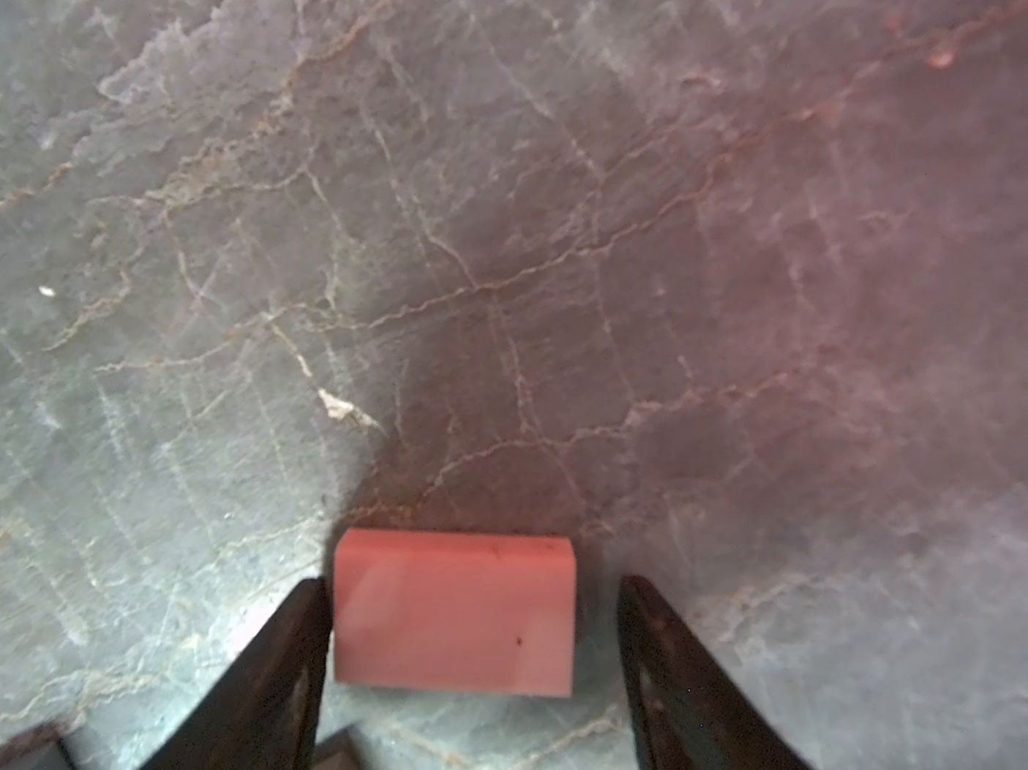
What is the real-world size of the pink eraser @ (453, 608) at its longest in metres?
approx. 0.044 meters
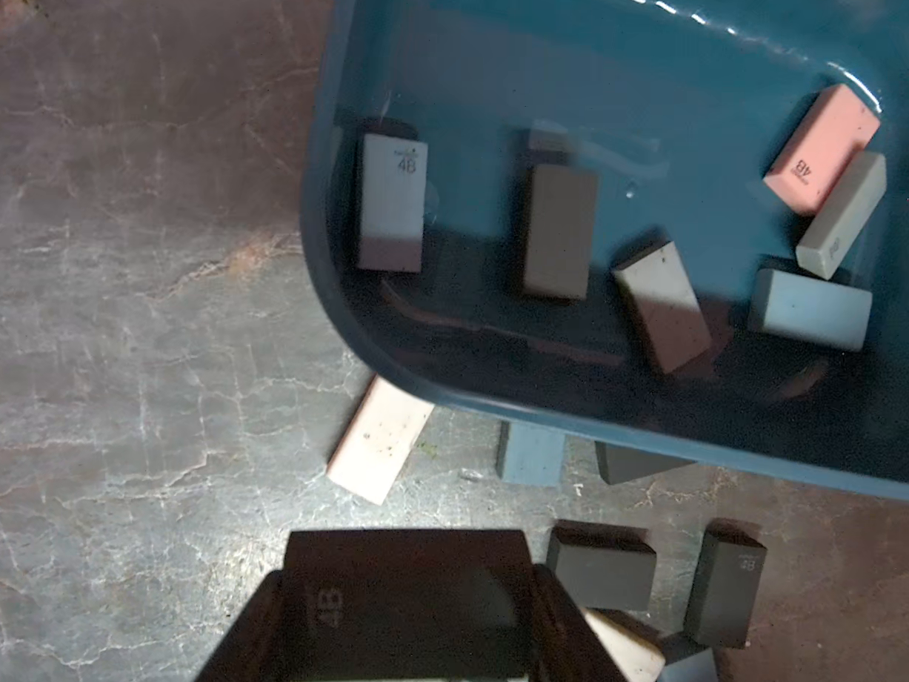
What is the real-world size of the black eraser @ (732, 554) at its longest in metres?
approx. 0.049 meters
